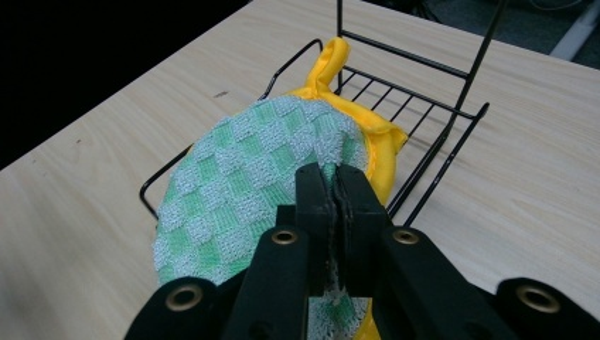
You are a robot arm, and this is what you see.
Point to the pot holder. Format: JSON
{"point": [242, 176]}
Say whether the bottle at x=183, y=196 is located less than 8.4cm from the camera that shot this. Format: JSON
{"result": null}
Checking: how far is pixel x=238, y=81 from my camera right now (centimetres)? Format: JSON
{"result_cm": 33.1}
